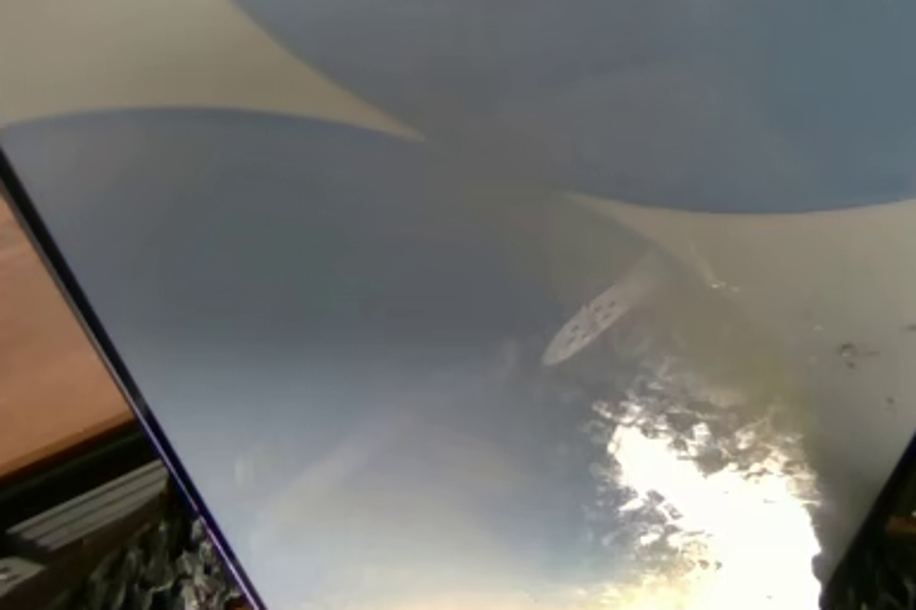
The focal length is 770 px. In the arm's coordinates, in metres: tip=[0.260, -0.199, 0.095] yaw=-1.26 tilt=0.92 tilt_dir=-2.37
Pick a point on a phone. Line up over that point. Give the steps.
Phone: at (546, 169)
Spot straight below the gripper: (532, 526)
Error right in the picture: about 0.014 m
Error up in the picture: about 0.046 m
Picture right, in the arm's axes = (cos(yaw), sin(yaw)) = (cos(-1.26), sin(-1.26)) = (0.306, -0.952)
Picture up, in the arm's axes = (-sin(yaw), cos(yaw)) = (0.952, 0.306)
Move = error right * picture right + error up * picture up = 0.014 * (0.306, -0.952) + 0.046 * (0.952, 0.306) = (0.048, 0.001) m
Target = tip + move = (0.260, -0.199) + (0.048, 0.001) = (0.308, -0.198) m
Distance to move = sqrt(0.048^2 + 0.001^2) = 0.048 m
Already lined up (within 0.02 m)? 0.048 >= 0.02, so no
